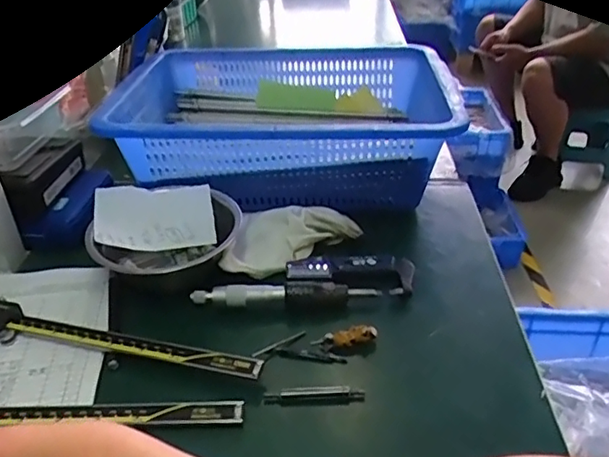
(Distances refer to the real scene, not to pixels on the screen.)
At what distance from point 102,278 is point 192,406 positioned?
0.168 metres

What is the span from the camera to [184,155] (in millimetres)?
527

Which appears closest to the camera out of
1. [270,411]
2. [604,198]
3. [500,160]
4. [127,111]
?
[270,411]

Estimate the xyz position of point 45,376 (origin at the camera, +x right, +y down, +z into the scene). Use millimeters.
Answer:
(-187, 106, 408)

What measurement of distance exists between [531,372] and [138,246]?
0.323m

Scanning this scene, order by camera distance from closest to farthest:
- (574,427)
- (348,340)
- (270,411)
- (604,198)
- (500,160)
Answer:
1. (270,411)
2. (348,340)
3. (574,427)
4. (500,160)
5. (604,198)

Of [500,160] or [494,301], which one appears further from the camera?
[500,160]

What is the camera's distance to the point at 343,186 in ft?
1.771

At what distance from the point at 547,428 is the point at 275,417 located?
0.175 metres

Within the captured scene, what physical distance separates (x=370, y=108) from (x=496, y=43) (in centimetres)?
105.6

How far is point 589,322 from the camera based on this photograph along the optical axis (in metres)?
0.743

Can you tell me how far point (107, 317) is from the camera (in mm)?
448

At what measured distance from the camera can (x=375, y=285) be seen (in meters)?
0.463

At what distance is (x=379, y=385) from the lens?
1.326 feet

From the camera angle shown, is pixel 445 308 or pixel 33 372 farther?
pixel 445 308

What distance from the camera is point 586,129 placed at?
188.9 centimetres

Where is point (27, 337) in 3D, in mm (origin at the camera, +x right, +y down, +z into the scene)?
(-212, 83, 435)

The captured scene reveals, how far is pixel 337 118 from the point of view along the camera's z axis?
641 millimetres

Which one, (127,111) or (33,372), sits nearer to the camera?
(33,372)

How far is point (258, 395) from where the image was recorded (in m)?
0.386

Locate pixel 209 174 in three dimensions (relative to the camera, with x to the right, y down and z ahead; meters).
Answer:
(-0.090, -0.051, 0.538)

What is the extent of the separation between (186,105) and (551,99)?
107.5 cm

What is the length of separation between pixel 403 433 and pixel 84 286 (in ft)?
0.942
